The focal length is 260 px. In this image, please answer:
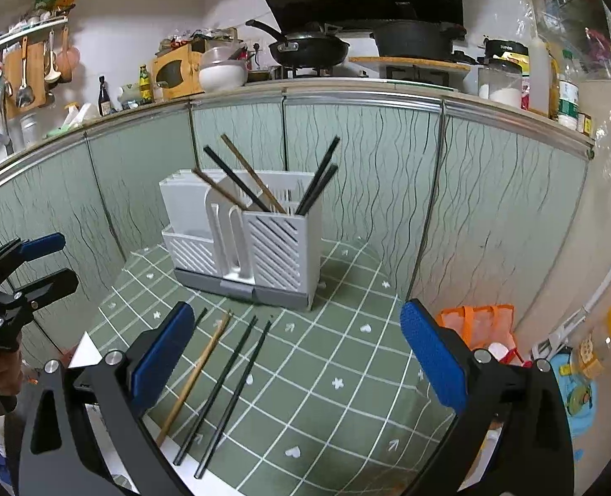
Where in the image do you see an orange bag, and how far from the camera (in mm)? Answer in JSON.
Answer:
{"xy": [477, 326], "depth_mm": 544}

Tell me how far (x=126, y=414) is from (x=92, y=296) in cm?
97.4

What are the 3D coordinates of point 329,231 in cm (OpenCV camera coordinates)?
(7.7, -5.3, 83.3)

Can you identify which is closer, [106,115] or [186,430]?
[186,430]

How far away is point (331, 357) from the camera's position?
313mm

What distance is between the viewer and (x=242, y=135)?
2.629 ft

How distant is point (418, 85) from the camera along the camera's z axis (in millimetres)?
493

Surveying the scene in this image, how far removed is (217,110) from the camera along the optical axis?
31.21 inches

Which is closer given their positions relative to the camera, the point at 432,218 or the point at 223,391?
the point at 223,391

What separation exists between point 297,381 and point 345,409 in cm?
6.9

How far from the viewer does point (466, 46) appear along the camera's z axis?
2.193 ft

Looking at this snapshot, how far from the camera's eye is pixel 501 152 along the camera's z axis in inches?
17.29

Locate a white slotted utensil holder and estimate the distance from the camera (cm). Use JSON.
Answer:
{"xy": [241, 242], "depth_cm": 33.4}

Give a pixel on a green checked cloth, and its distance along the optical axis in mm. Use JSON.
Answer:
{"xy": [323, 389], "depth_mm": 274}

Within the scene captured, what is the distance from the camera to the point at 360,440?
0.707ft

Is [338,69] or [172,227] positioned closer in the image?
[172,227]

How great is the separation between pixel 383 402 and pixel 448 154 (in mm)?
542

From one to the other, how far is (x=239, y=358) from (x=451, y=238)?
595 mm

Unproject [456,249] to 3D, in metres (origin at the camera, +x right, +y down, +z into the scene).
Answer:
(0.418, 0.010, 0.622)

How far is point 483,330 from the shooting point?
542 mm
